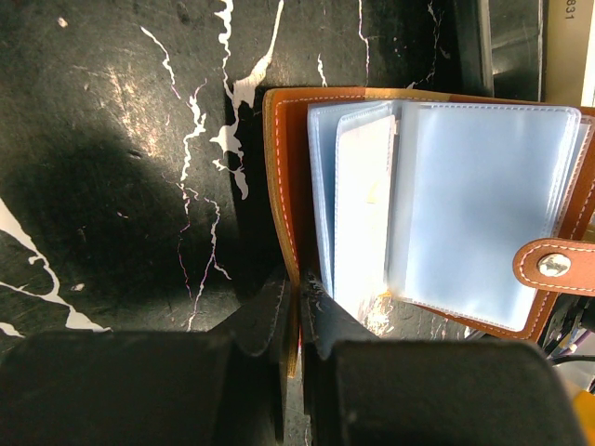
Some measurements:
Input: Looking at this photo, what's the depth of the surface at [564, 280] in cm? A rough figure will do.
Output: 13
Input: How far back from the lens is the surface at [253, 202] in cm? A rough figure will do.
Output: 13
Input: Is it the surface at [492, 65] or the surface at [233, 241] that's farther from the camera?
Output: surface at [492, 65]
Input: Let me know the depth of the surface at [522, 113]. Give it in cm. A rough figure will do.
Output: 13
Input: Determine the distance from the surface at [253, 202] to the surface at [564, 280]. Give it in cm. A rough figure will do.
Output: 12
Input: Estimate the camera's range to the surface at [416, 58]. Give it in cm. A rough figure will do.
Output: 15
